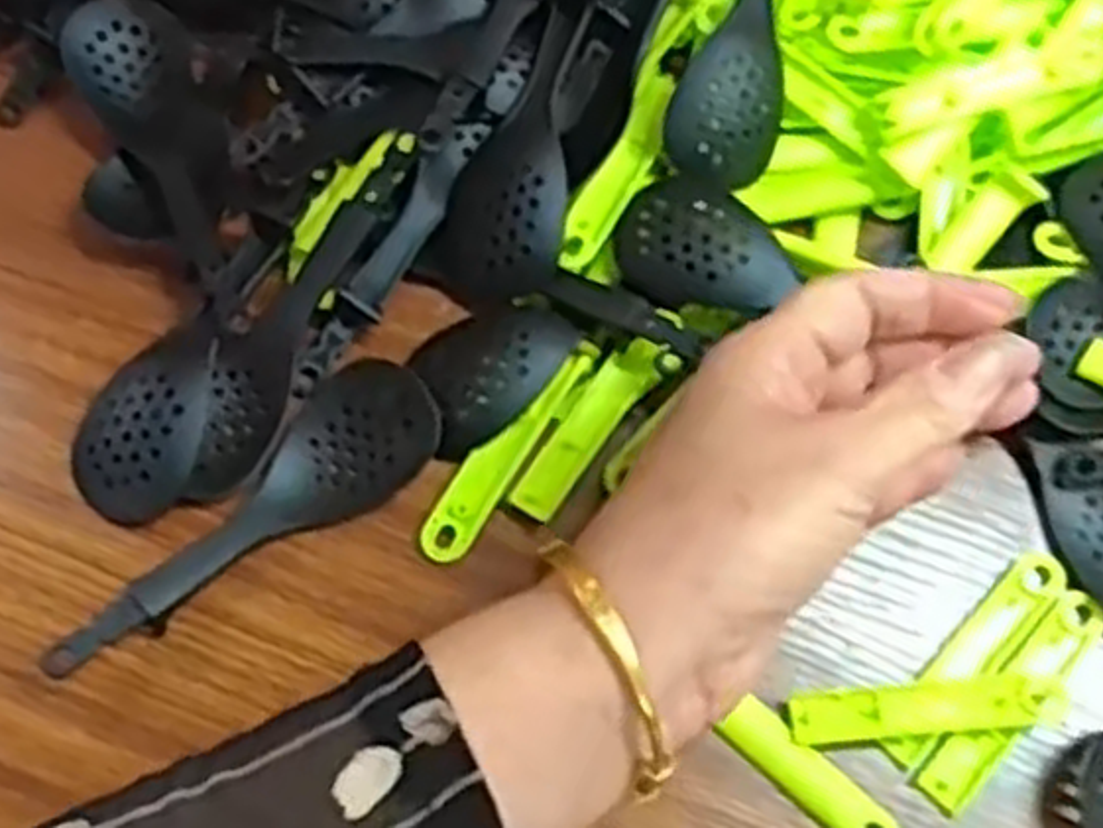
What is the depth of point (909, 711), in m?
0.38
